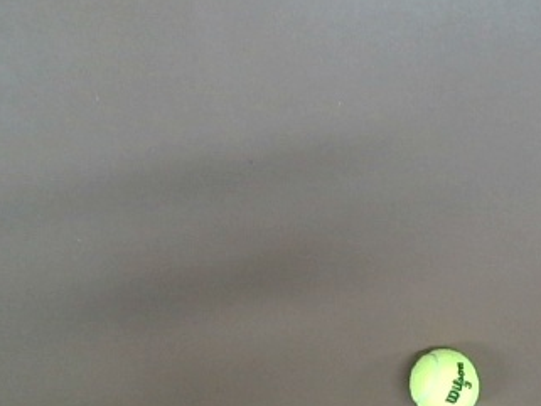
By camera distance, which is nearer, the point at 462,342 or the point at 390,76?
the point at 390,76

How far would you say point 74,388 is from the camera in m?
0.72

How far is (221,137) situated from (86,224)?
16.2 cm

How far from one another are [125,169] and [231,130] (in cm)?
11.0

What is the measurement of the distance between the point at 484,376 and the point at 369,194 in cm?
22.8

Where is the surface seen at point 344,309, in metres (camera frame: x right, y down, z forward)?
(0.076, 0.107, 0.655)

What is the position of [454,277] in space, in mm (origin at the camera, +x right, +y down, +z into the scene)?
(182, 74, 631)

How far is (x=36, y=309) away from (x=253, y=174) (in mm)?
267

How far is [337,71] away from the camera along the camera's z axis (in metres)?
0.60

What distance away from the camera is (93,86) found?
0.63 metres

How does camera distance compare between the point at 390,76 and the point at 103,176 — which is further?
the point at 103,176

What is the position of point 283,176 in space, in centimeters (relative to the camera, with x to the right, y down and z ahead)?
(1.4, -2.6, 63.0)

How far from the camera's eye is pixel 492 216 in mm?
610

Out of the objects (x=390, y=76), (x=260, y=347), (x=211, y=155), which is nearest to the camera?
(x=390, y=76)

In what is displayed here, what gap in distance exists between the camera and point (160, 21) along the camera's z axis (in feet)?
2.00

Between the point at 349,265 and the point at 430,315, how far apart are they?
0.10 metres

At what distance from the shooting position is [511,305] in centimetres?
63.0

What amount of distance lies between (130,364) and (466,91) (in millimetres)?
437

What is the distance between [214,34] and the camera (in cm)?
60.5

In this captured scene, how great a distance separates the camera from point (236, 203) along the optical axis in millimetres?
642

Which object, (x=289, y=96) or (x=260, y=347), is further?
(x=260, y=347)

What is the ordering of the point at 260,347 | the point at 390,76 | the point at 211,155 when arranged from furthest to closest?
the point at 260,347, the point at 211,155, the point at 390,76

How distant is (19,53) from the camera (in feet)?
2.09
